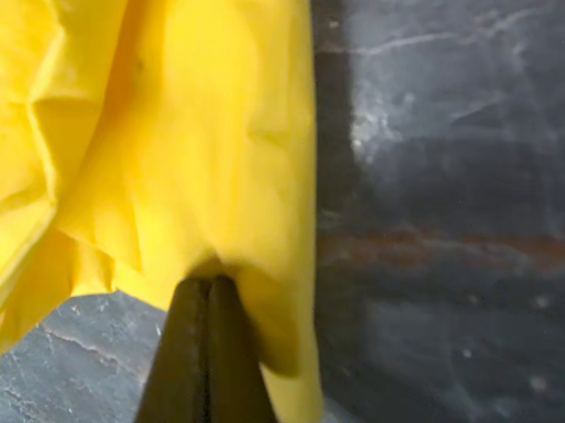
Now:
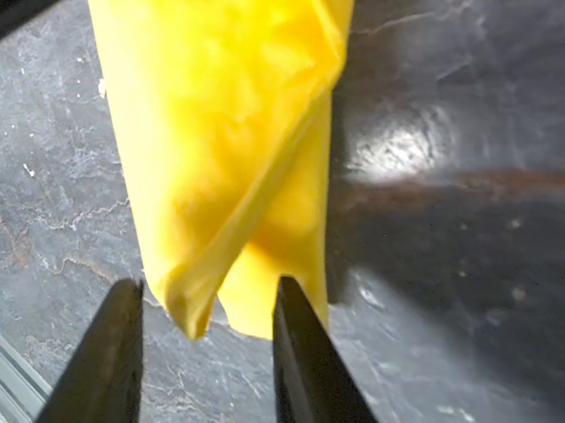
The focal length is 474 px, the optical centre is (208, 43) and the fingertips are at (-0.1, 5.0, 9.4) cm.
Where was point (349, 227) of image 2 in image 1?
[326, 286]
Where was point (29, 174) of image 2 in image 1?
out of view
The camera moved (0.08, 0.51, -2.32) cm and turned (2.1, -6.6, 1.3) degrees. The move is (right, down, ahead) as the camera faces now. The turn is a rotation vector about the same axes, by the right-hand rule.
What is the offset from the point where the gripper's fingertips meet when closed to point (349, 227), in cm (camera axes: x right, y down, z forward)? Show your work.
Same point in image 1: (326, 286)
Lens distortion: small
Corrected for the turn = (326, 286) rotated by (-2.1, 6.6, -1.3) degrees = (395, 315)
Shift in y = 315 - 227 = 88 px
Pixels from centre = 315 - 43 = 272 px
Depth = (focal length × move down - pixels from centre × move ahead) / shift = (474 × 0.51 - 272 × (-2.32)) / 88 = (241.74 - (-631.04)) / 88 = 872.78 / 88 = 9.9 cm
Right of the camera ≈ 3.0 cm
Down from the camera ≈ 3.6 cm
Offset = (right, down, depth) - fingertips = (3.0, 3.6, 9.9) - (-0.1, 5.0, 9.4) = (3.1, -1.4, 0.5) cm
If I closed now, would that point be between the fingertips? maybe
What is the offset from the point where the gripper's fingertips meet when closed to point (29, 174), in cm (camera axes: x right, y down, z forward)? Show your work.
Same point in image 1: out of view, so can't triangulate
Depth by eye ≈ 20.3 cm
Right of the camera ≈ -7.6 cm
Down from the camera ≈ 5.3 cm
Offset = (right, down, depth) - fingertips = (-7.6, 5.3, 20.3) - (-0.1, 5.0, 9.4) = (-7.5, 0.3, 10.9) cm
If I closed now, would that point be between the fingertips? no
